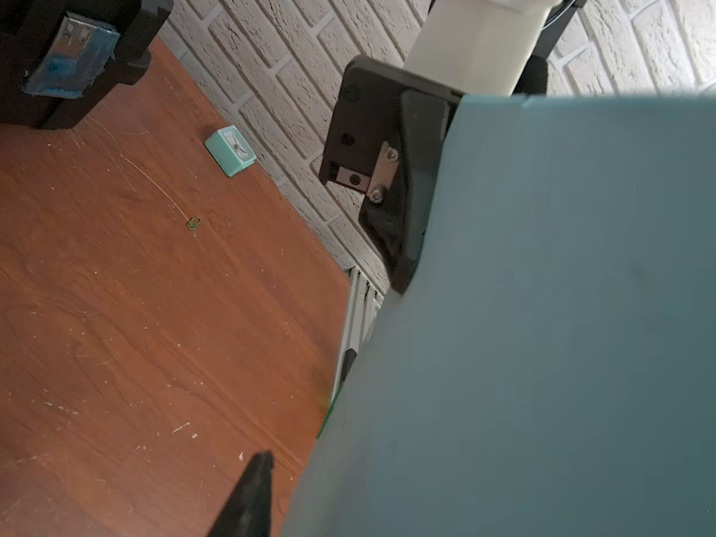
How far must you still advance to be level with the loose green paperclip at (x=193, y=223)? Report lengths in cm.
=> approximately 37.2 cm
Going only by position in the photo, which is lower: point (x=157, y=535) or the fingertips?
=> point (x=157, y=535)
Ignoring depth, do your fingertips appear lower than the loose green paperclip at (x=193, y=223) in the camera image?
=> yes
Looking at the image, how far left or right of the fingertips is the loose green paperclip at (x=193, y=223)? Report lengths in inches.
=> 6.9 in to the left
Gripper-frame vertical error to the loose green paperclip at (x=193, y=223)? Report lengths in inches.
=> 4.5 in down
